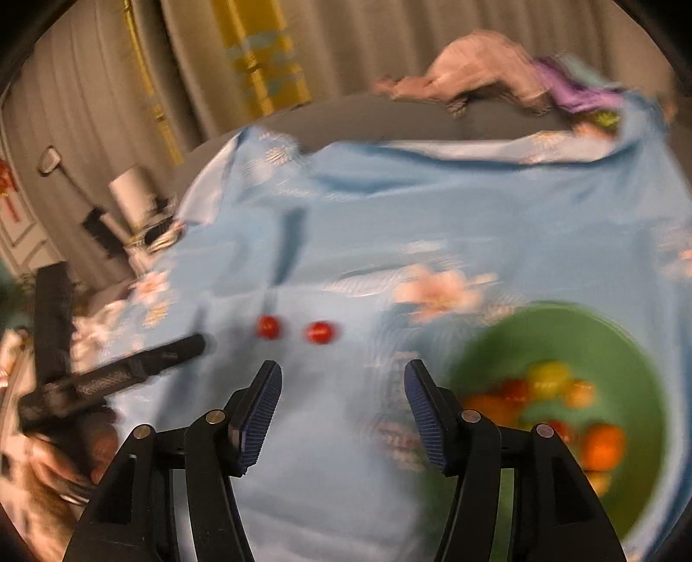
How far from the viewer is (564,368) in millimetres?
167

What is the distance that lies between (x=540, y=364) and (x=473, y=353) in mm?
80

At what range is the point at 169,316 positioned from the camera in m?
0.386

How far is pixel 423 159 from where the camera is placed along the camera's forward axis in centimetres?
45.2

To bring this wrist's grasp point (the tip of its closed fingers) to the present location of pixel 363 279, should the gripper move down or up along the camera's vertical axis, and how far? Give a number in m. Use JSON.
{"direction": "up", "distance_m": 0.056}

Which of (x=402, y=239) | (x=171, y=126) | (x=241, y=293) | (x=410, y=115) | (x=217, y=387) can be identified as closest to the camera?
(x=217, y=387)

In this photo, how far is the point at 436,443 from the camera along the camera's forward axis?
0.070m

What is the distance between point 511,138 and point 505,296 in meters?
0.354

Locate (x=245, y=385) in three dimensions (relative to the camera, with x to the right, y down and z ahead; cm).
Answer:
(-11.1, 9.8, 27.0)

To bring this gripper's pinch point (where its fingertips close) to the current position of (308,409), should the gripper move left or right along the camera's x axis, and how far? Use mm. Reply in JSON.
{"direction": "left", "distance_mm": 36}

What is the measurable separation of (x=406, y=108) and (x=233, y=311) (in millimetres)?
499

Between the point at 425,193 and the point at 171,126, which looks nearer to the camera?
the point at 425,193

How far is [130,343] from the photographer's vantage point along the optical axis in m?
0.362

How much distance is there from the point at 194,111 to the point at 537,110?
1152 mm

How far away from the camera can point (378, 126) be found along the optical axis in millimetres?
452

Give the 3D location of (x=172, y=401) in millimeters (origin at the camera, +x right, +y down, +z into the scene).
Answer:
(-204, 124, 250)

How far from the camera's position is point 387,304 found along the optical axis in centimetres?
28.0

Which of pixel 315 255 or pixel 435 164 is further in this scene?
pixel 435 164

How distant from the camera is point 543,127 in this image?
341 mm

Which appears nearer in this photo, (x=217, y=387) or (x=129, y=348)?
(x=217, y=387)

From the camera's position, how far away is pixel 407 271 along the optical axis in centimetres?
28.9

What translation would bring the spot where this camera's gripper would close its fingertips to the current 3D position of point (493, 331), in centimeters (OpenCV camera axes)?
(10.6, -1.1, 4.1)

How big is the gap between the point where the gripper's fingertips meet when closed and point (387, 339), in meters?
0.129

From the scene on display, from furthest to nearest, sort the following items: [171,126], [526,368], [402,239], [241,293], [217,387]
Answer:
[171,126], [402,239], [241,293], [217,387], [526,368]

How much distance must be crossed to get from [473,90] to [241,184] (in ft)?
1.756

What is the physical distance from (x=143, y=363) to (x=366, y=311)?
0.220 m

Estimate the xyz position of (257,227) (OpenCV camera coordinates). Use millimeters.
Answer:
(-157, -124, 447)
